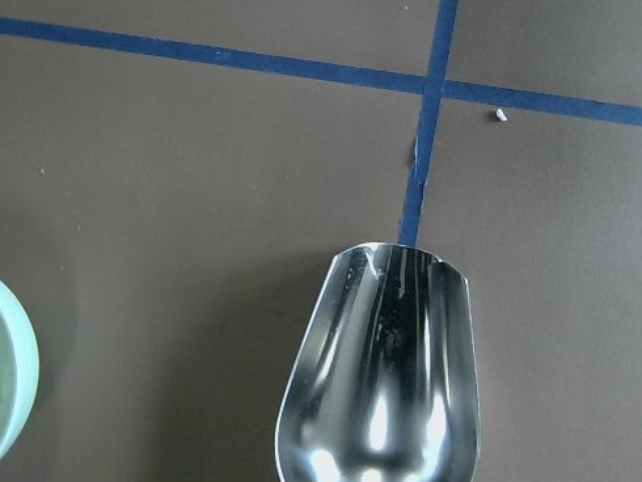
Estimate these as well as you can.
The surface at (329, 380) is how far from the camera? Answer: Somewhere near 305 mm.
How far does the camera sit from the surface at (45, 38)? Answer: Its depth is about 354 mm.
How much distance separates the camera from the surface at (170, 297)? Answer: Close to 343 mm.
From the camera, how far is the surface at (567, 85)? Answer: About 328 mm from the camera.
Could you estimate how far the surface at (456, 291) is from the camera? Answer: 311 mm.
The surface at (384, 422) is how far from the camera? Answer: It's about 301 mm away.
